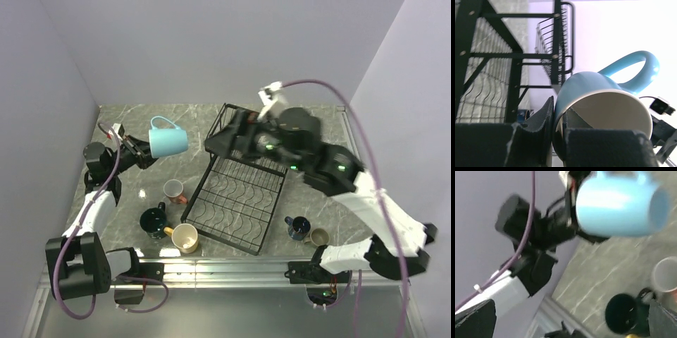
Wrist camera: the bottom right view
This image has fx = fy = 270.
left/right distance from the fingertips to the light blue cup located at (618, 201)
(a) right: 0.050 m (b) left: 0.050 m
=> (a)
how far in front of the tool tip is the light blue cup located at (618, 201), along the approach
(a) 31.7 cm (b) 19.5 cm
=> (b)
